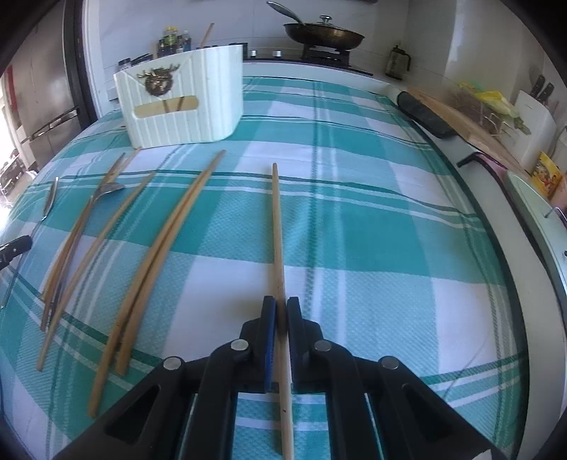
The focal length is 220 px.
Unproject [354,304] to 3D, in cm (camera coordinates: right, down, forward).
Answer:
(4.7, 3.8, 12.9)

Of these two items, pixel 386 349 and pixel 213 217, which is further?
pixel 213 217

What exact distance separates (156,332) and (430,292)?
19.1 cm

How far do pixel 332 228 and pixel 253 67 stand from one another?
1.995 feet

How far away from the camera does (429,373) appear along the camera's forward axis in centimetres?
9.7

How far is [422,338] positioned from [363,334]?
0.046 metres

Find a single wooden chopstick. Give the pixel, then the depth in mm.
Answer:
(277, 219), 163 mm

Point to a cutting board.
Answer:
(471, 124)

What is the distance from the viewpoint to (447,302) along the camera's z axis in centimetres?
12.7

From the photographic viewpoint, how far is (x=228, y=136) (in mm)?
250

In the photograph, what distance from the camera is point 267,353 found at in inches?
2.72

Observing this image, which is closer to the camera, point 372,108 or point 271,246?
point 271,246

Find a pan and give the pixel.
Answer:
(323, 33)

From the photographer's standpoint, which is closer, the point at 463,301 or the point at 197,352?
the point at 197,352

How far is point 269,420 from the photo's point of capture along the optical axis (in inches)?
3.38

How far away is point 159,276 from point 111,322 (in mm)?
50

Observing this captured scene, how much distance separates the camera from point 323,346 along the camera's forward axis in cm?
7.2

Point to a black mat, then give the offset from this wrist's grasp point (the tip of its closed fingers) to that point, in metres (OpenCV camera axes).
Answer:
(424, 113), offset (0.280, -0.292, 0.165)

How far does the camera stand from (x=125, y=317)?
10.9 cm

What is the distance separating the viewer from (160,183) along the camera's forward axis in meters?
0.191

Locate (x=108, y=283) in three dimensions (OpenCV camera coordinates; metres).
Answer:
(-0.127, 0.029, 0.123)
